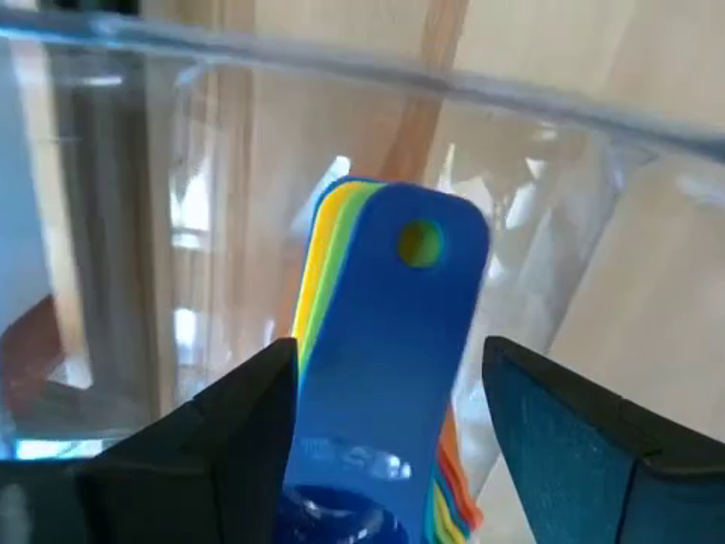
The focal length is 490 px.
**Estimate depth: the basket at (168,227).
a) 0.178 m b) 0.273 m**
a) 0.178 m

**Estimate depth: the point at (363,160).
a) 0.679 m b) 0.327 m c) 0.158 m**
c) 0.158 m

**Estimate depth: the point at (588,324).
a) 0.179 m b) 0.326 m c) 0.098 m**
a) 0.179 m

